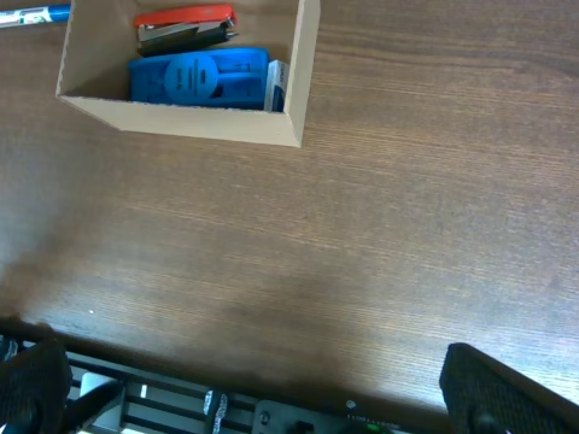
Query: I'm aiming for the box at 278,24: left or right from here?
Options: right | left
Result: right
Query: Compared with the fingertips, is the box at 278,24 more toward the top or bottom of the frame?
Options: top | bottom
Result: top
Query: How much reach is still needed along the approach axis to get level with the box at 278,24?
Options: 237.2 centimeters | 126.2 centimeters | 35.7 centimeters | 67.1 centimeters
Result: 35.7 centimeters
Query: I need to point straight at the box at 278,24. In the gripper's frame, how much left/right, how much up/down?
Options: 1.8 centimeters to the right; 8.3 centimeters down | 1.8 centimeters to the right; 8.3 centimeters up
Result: 1.8 centimeters to the right; 8.3 centimeters up
